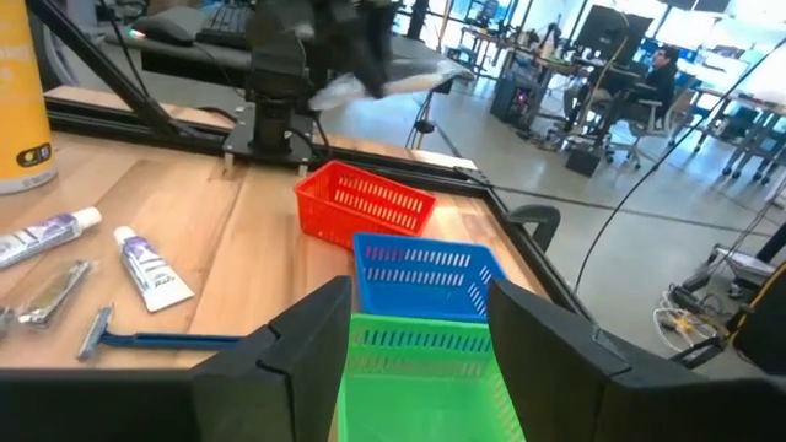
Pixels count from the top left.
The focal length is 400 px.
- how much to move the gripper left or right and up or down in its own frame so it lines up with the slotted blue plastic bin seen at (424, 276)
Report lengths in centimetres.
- Move the gripper 2.7 cm to the right and 15.3 cm down.
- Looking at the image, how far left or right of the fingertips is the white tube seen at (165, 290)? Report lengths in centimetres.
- Something like 20.5 cm to the left.
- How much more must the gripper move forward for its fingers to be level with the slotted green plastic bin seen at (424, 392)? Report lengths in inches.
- Approx. 6.1 in.
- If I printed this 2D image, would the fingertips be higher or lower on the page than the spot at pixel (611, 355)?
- In the 2D image, the fingertips appear higher than the spot at pixel (611, 355).
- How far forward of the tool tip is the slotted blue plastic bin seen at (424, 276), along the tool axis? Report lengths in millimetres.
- Around 295 mm forward.
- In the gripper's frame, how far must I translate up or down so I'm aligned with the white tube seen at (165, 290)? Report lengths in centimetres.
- The gripper's vertical error to the white tube seen at (165, 290), expressed in its own frame, is 11.8 cm down.
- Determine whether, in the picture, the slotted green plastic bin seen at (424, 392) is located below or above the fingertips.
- The slotted green plastic bin seen at (424, 392) appears below the fingertips in the picture.
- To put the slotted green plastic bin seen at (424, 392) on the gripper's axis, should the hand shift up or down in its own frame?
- Move the gripper down.
